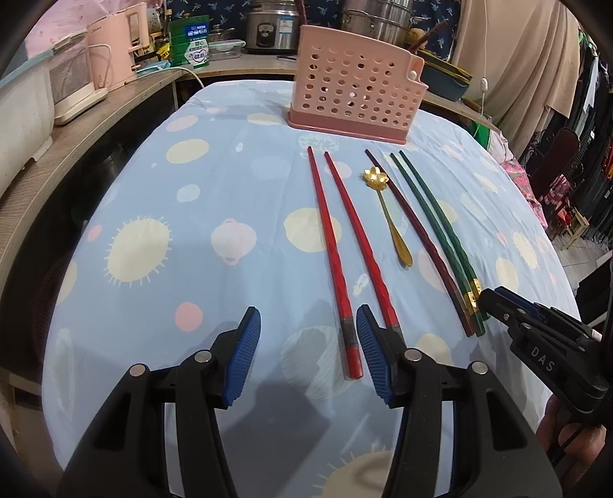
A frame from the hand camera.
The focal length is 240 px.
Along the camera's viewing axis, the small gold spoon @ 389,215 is 21.2 cm out.
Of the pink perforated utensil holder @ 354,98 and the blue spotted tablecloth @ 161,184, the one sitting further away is the pink perforated utensil holder.
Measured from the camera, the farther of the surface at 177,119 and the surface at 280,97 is the surface at 280,97.
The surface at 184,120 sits 27.6 cm from the camera.
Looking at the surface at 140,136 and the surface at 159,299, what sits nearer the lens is the surface at 159,299.
